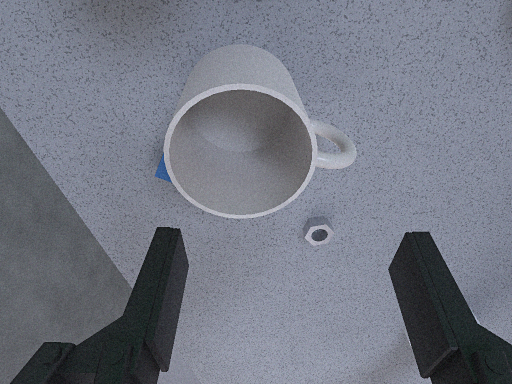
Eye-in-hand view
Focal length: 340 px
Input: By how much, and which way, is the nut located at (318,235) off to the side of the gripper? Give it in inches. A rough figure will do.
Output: 2 right
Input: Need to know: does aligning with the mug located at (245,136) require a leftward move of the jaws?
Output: Yes.
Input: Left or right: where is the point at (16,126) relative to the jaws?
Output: left
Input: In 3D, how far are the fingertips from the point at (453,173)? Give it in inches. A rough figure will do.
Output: 10
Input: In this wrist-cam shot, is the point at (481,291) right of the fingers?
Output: Yes.
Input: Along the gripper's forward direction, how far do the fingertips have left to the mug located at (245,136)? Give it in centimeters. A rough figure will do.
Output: 16
